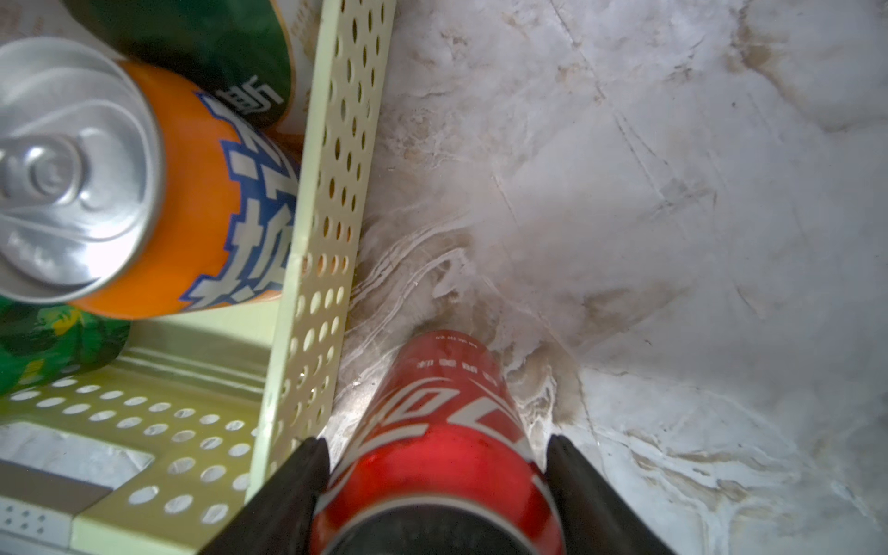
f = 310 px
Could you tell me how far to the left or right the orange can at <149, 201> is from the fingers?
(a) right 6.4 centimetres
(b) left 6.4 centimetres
b

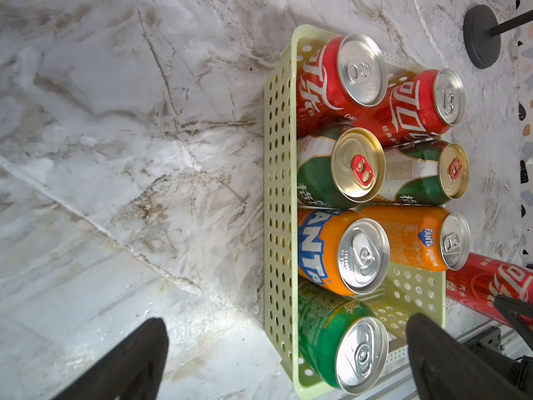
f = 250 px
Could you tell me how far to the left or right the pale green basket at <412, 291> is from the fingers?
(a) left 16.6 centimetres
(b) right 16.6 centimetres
b

